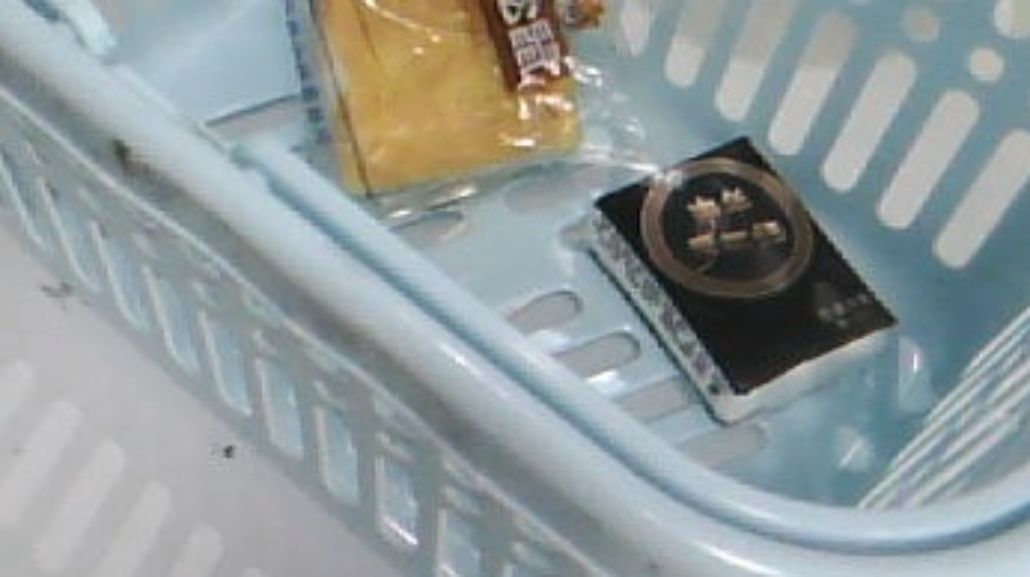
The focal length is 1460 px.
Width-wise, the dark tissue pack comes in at 7.4 centimetres.
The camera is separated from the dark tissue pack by 41.4 centimetres.
